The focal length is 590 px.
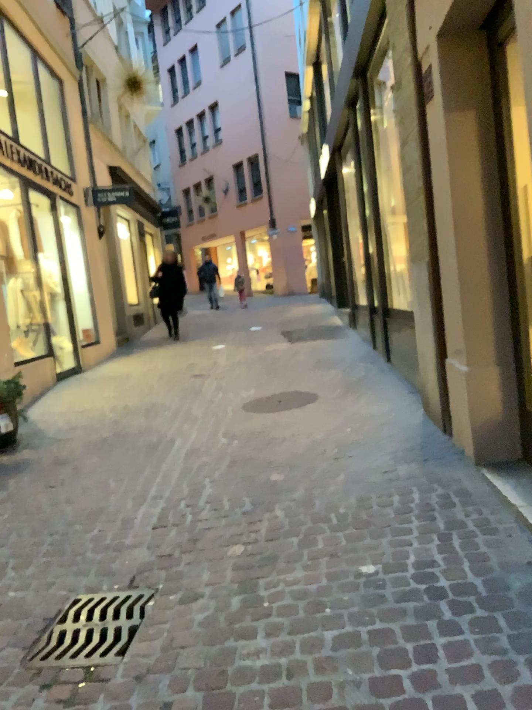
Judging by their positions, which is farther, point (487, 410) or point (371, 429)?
point (371, 429)

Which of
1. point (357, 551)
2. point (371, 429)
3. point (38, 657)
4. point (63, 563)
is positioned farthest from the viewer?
point (371, 429)

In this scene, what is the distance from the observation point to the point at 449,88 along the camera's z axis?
10.2 feet

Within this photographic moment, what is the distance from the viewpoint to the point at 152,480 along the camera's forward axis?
3.77m

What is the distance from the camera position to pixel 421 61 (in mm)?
3434

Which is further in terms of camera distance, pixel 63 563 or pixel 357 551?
pixel 63 563

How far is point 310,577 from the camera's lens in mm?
2375

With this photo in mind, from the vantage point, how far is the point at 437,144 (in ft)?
10.7

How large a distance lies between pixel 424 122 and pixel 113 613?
3.19 m

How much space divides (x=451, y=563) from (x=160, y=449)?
8.40ft

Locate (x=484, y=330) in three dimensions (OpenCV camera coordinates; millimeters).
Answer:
(1182, -92, 3191)

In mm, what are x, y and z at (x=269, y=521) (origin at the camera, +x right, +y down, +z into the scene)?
(20, 865, 2953)

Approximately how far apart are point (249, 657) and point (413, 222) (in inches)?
121

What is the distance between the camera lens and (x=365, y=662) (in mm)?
1831

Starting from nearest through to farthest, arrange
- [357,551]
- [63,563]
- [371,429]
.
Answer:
1. [357,551]
2. [63,563]
3. [371,429]

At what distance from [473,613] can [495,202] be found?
2048mm

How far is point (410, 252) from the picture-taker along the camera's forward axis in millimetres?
4234

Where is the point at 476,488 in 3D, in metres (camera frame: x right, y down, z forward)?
(1.05, 0.70, 2.94)

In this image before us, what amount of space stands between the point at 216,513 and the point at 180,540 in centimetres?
31

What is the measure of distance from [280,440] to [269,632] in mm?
2165

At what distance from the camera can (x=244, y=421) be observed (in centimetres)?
482

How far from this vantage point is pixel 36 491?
12.4 feet
